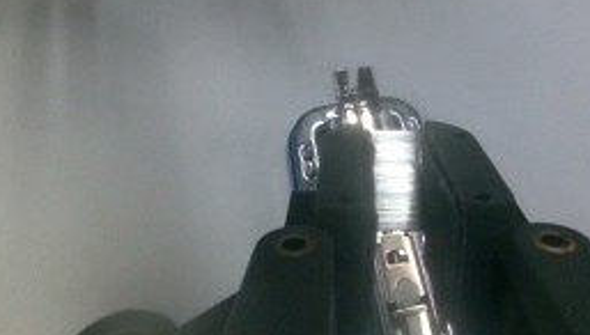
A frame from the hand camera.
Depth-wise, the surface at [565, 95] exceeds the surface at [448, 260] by 135 mm.
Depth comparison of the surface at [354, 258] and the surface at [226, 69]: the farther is the surface at [226, 69].
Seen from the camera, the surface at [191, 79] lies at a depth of 244 mm.
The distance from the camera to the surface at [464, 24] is 246 mm.
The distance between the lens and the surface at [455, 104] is 219 mm.
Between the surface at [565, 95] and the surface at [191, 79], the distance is 176 mm.
